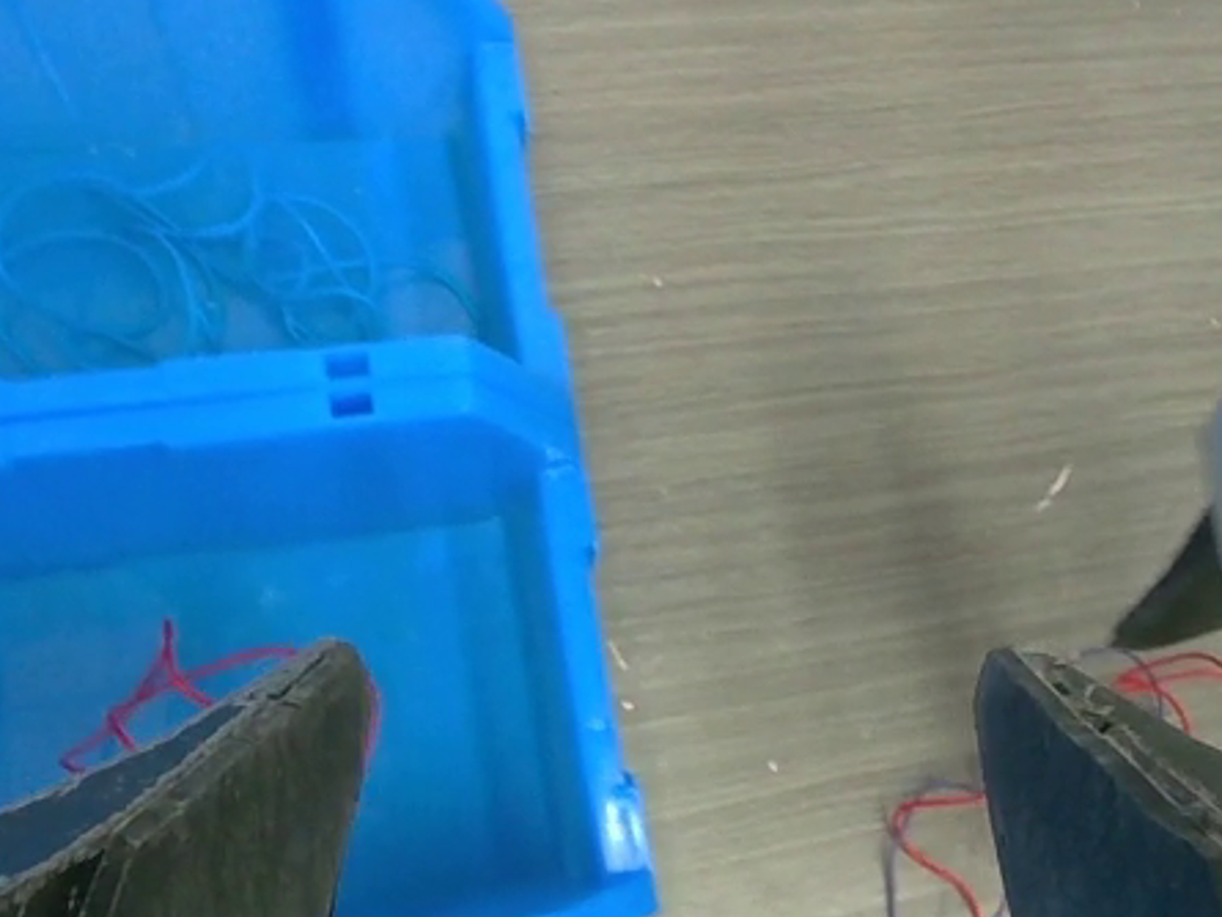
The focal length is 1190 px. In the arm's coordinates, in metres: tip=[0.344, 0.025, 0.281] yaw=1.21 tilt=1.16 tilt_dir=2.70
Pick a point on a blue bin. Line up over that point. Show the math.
Blue bin: pixel (45, 157)
Going straight down, the gripper lands at: (549, 787)
Error right in the image ≈ -0.185 m
Error up in the image ≈ 0.216 m
Image right, in the arm's axes = (cos(yaw), sin(yaw)) = (cos(1.21), sin(1.21)) = (0.353, 0.936)
Image up, in the arm's axes = (-sin(yaw), cos(yaw)) = (-0.936, 0.353)
Move = error right × image right + error up × image up = -0.185 × (0.353, 0.936) + 0.216 × (-0.936, 0.353) = (-0.267, -0.097) m
Target = tip + move = (0.344, 0.025) + (-0.267, -0.097) = (0.077, -0.072) m
Distance to move = √((-0.267)² + (-0.097)²) = 0.284 m
Lined up before moving (within 0.02 m)? 0.284 ≥ 0.02, so no
